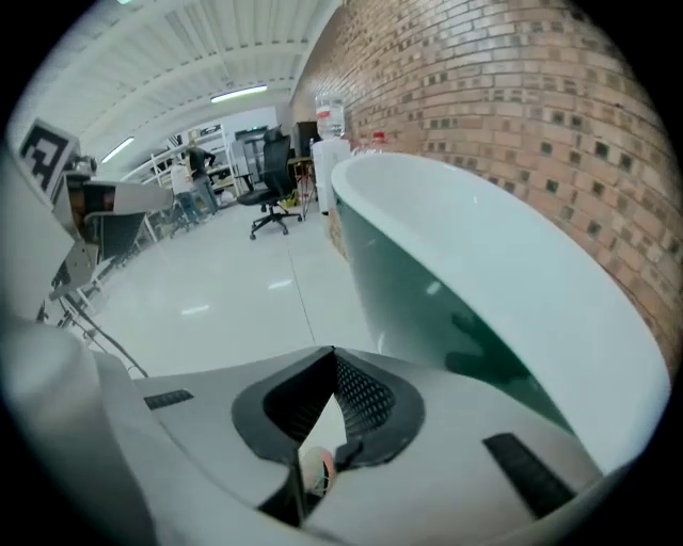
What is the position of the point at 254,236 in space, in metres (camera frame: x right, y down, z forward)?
(-0.927, -0.317, 1.626)

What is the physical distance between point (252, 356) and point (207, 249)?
1642mm

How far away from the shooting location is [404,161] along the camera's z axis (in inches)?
19.84

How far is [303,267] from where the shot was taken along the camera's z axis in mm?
1157

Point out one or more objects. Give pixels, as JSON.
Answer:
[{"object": "bathtub", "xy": [427, 277]}]

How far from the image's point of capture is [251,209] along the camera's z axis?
2867mm

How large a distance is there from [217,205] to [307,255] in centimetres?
315.2

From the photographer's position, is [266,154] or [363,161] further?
[266,154]

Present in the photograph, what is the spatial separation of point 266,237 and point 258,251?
31.1cm

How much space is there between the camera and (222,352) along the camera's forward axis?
61.2 cm

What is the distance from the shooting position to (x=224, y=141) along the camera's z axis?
103.88 inches

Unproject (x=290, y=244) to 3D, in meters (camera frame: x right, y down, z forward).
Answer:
(-0.453, -0.191, 1.457)

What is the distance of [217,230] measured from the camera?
2.09 m

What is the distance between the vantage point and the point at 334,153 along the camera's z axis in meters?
1.24

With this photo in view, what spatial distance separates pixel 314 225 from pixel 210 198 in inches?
107.16

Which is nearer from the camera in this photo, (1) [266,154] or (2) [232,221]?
(1) [266,154]

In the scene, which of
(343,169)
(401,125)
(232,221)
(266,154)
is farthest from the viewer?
(232,221)

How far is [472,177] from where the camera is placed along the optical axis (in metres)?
0.47
